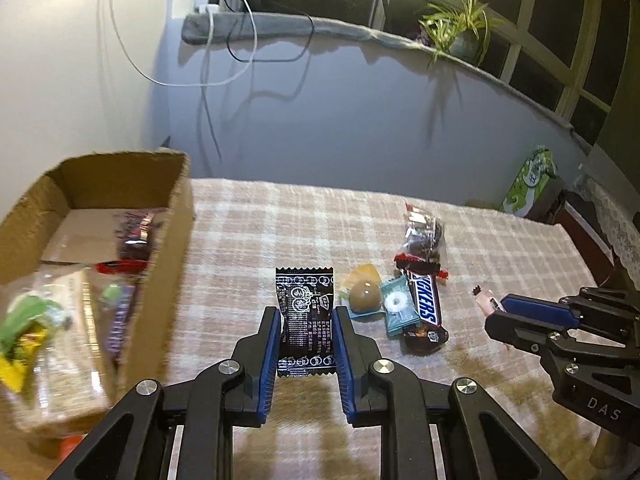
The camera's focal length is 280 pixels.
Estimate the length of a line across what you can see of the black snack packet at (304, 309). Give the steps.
Physical span: about 5.1 cm
Opposite edges: (304, 267), (306, 375)
Span in the image = sqrt((306 - 304)^2 + (375 - 267)^2) = 108 px
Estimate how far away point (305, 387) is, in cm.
15.7
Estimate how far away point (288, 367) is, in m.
0.115
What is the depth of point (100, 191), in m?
0.218
